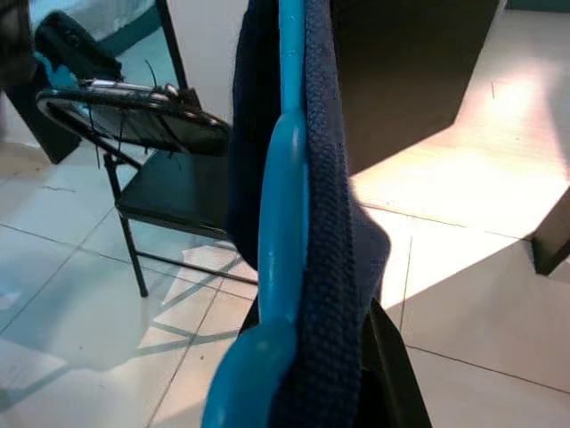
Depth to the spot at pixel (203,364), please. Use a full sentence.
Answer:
In this image, the depth of the spot at pixel (203,364) is roughly 37.5 inches.
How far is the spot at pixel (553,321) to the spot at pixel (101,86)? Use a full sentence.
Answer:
The spot at pixel (101,86) lies at a distance from the spot at pixel (553,321) of about 48.4 inches.
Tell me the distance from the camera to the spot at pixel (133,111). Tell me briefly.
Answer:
The depth of the spot at pixel (133,111) is 24.1 inches.
